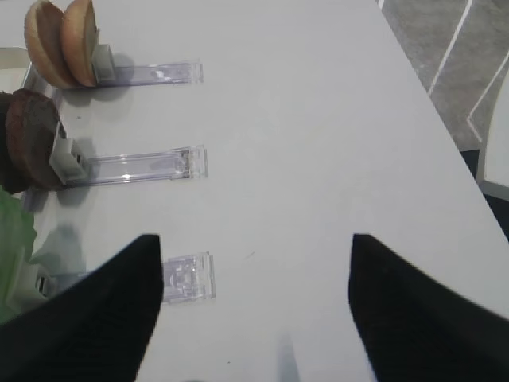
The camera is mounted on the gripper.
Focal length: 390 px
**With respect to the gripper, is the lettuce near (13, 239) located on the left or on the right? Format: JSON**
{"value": "left"}

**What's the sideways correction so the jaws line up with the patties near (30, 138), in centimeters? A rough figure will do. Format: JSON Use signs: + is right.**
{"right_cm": -19}

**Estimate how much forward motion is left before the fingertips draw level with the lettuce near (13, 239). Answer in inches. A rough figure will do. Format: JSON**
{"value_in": 6}

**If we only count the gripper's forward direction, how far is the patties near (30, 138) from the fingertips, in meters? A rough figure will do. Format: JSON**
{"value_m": 0.21}

